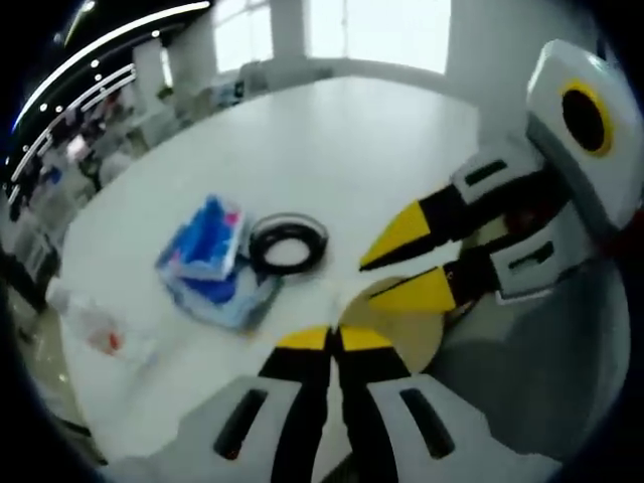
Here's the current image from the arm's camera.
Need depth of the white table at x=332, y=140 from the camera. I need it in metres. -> 0.550
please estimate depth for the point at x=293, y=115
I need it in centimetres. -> 73.1
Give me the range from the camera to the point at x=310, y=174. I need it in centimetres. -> 43.7
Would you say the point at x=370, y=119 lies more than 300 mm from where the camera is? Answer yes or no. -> yes
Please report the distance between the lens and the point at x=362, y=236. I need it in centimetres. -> 32.4
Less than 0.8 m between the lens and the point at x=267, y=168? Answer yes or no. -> yes
